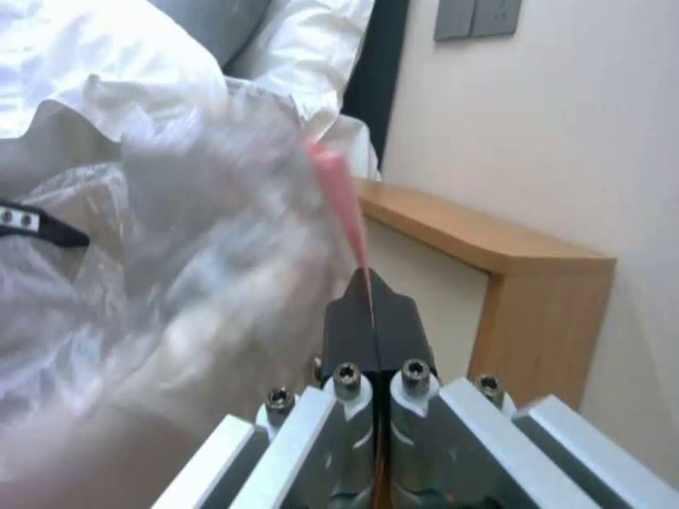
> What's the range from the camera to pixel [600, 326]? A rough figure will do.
It's roughly 50 cm from the lens.
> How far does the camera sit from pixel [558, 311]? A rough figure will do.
Close to 37 cm.
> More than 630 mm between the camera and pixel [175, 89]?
nope
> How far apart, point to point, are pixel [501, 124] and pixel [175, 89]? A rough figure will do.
I get 53 cm.
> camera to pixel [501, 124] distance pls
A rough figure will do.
Close to 62 cm.
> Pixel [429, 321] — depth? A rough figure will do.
The camera is 33 cm from pixel [429, 321].
